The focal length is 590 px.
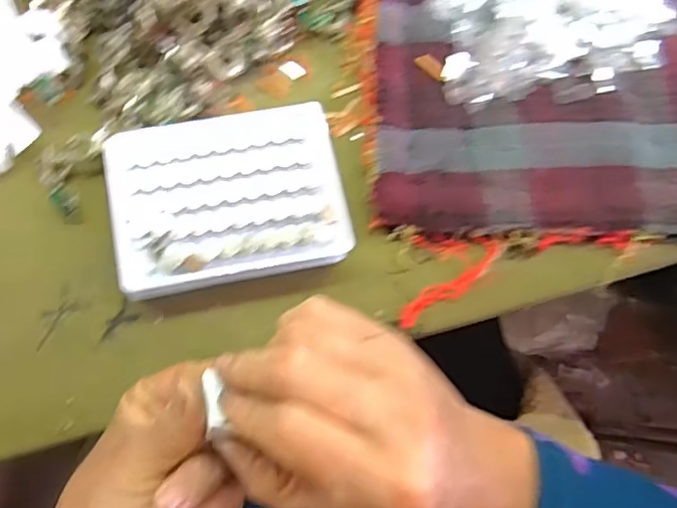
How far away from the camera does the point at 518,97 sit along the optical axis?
0.395 m

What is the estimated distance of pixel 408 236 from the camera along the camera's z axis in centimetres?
37.1

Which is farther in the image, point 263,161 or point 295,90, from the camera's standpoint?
point 295,90

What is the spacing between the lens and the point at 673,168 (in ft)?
1.325

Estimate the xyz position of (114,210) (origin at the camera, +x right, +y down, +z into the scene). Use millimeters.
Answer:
(-129, -25, 317)

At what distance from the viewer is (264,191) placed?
0.335 m

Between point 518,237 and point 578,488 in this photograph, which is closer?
point 578,488

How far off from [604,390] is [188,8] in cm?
109.3

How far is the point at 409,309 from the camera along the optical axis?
360mm

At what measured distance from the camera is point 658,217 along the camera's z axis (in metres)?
0.400

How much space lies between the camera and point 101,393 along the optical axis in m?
0.322

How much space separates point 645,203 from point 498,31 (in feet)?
0.454

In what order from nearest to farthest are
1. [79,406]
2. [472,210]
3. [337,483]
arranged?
[337,483] < [79,406] < [472,210]

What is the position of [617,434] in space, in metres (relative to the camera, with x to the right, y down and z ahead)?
(0.487, 0.318, 1.227)

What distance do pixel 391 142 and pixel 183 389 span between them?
21.0 cm

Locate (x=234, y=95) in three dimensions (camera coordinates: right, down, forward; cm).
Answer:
(-7.0, -10.5, 37.4)

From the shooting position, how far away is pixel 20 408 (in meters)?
0.309

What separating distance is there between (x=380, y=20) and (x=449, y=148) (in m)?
0.096

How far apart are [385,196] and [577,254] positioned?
12.2cm

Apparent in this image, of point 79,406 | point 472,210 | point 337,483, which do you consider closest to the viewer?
point 337,483

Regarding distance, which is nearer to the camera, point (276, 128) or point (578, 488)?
point (578, 488)

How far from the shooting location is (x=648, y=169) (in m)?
0.403

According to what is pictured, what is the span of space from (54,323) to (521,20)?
0.350 meters
